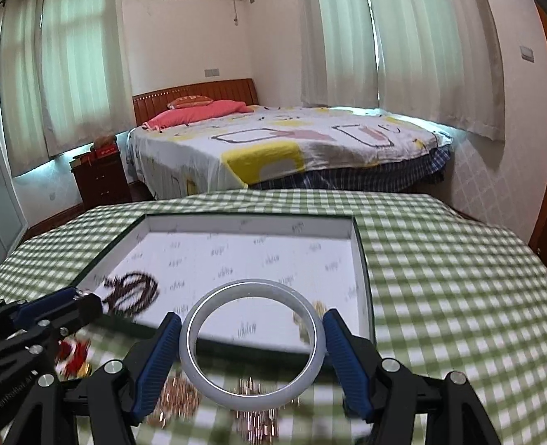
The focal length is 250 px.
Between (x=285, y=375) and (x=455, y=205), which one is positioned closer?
(x=285, y=375)

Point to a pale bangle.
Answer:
[253, 342]

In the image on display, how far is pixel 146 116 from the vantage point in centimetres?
210.2

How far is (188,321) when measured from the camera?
11.1cm

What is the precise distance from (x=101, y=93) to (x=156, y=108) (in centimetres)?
60.6

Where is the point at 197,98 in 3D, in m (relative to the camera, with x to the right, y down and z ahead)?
(-0.667, -1.165, 2.065)

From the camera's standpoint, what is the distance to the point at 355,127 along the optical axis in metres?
1.034

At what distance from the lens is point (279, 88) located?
2422 mm

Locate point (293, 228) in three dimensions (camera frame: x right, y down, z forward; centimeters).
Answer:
(2.7, 0.8, 35.4)

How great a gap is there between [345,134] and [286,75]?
1795 mm

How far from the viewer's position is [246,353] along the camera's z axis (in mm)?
173

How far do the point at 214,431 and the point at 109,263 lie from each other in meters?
0.273

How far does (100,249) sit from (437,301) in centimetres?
50.9

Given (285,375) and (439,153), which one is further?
(439,153)

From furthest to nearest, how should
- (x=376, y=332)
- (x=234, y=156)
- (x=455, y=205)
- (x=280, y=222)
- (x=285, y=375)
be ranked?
(x=455, y=205)
(x=234, y=156)
(x=280, y=222)
(x=376, y=332)
(x=285, y=375)

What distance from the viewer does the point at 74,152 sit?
1.794 meters

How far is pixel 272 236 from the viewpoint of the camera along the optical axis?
358 millimetres

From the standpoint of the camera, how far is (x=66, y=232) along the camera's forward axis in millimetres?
443
